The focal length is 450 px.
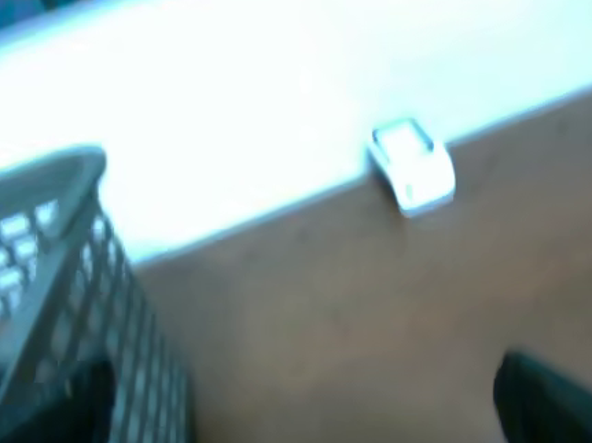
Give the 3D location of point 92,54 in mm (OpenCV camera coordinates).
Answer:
(-267, -220, 582)

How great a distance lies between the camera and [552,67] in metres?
0.724

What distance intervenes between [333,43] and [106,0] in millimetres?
306

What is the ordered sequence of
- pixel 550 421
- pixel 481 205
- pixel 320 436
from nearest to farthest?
pixel 550 421
pixel 320 436
pixel 481 205

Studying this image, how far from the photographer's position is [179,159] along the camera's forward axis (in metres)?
0.669

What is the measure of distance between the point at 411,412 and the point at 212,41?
51.1 centimetres

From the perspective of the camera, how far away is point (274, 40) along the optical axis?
2.026 ft

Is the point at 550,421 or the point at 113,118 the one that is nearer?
the point at 550,421

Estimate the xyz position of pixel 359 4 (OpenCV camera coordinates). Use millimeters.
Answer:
(89, -305, 618)

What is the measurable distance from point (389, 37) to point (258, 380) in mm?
504

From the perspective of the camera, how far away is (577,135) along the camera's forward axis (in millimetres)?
657

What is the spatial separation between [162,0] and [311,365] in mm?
485

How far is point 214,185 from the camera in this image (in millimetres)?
700

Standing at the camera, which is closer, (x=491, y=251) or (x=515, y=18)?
(x=491, y=251)

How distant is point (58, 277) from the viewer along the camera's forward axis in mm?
234

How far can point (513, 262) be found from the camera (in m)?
0.495

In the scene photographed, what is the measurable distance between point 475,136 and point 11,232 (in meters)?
0.670

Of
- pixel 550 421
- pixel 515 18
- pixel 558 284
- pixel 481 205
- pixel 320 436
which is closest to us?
pixel 550 421

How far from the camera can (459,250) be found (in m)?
0.536

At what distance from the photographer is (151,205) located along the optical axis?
695mm

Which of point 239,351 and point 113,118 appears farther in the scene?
point 113,118

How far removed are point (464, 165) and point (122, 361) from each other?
1.836ft

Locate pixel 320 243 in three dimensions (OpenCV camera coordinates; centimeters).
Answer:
(3.5, 3.0, 62.7)
